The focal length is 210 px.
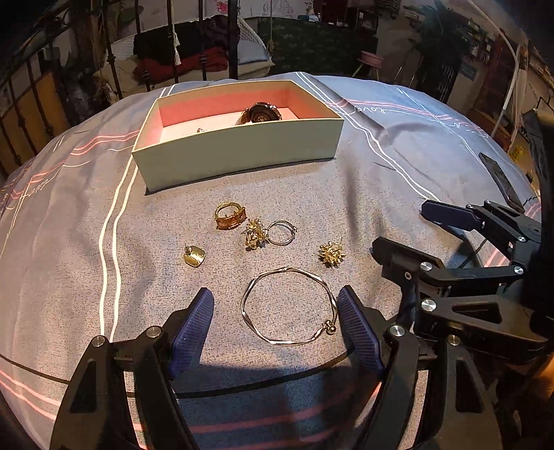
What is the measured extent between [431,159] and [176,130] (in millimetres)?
365

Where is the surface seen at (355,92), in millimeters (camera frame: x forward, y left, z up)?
(360, -168, 302)

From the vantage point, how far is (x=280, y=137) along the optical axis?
178 millimetres

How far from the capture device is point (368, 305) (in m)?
0.119

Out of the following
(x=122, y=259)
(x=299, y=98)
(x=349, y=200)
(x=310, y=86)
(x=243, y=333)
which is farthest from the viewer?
(x=310, y=86)

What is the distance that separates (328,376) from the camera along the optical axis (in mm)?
89

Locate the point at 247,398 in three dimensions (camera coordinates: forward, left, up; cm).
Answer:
(8.1, 1.5, -8.1)

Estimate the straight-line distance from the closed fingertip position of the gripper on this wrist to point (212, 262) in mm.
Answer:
45

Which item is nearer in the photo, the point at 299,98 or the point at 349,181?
the point at 349,181

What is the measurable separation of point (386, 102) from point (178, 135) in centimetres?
40.3

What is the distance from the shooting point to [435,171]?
0.707 feet

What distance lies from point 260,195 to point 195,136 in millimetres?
75

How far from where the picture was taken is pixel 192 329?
81mm

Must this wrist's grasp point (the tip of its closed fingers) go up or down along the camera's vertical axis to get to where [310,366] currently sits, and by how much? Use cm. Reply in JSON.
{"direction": "down", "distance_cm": 3.3}

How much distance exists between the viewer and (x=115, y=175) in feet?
0.604

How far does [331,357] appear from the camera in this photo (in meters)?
0.096

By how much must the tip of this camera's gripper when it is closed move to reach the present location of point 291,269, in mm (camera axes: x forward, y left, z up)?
(3, -9, 12)

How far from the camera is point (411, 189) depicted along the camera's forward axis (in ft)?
0.625

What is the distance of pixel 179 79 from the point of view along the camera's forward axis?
2.932ft

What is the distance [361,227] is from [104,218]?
0.733 feet

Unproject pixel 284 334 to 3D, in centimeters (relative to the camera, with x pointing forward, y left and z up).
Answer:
(10.6, -0.4, -5.5)

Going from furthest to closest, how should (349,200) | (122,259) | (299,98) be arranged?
(299,98) > (349,200) > (122,259)

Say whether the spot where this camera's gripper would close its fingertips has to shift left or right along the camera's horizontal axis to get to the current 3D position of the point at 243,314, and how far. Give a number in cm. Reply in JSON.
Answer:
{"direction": "left", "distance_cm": 1.8}

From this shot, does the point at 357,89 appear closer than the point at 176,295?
No

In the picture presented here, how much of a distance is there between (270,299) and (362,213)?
0.332 ft

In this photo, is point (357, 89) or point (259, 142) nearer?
point (259, 142)

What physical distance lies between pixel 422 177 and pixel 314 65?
2.602 m
